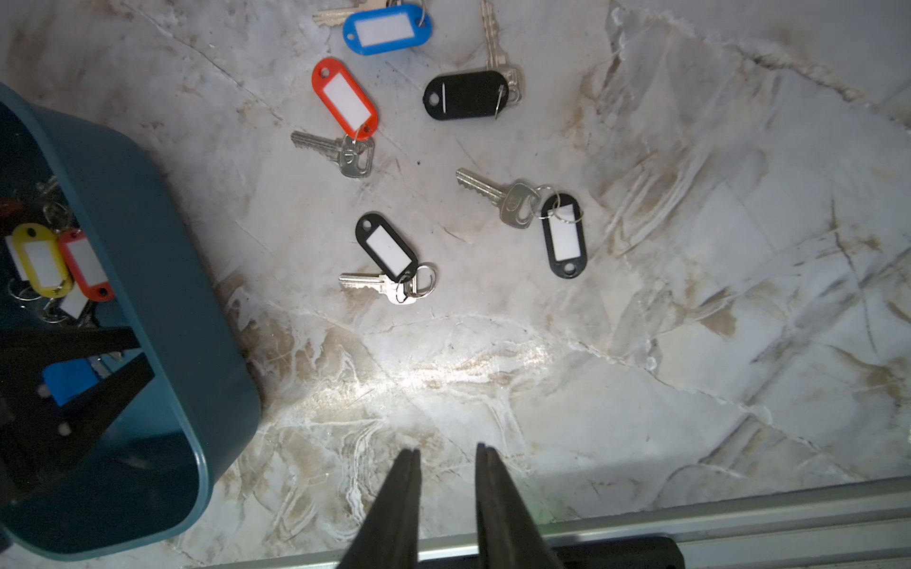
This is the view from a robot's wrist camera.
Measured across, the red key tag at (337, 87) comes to 2 centimeters.
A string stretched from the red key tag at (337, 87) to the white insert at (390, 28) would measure 4 centimeters.
